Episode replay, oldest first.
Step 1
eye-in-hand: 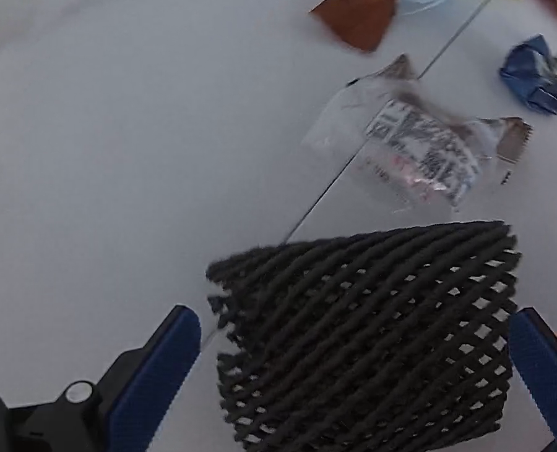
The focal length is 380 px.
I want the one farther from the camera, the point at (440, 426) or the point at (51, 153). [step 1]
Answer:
the point at (51, 153)
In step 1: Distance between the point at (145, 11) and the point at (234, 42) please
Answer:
0.092 m
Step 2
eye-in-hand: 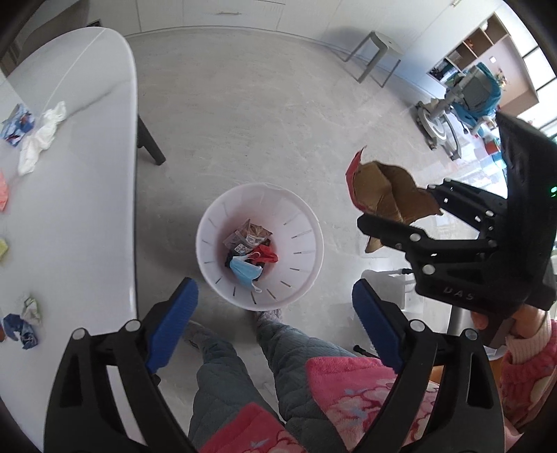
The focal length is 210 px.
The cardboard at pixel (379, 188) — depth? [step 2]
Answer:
0.161 m
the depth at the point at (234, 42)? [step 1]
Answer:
0.236 m
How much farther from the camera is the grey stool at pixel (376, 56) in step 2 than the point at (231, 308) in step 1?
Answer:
0.931 m
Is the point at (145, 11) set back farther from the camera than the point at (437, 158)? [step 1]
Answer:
yes
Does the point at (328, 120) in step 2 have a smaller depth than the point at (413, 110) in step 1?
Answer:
no
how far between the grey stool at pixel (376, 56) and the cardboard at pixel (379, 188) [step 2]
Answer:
1.692 m
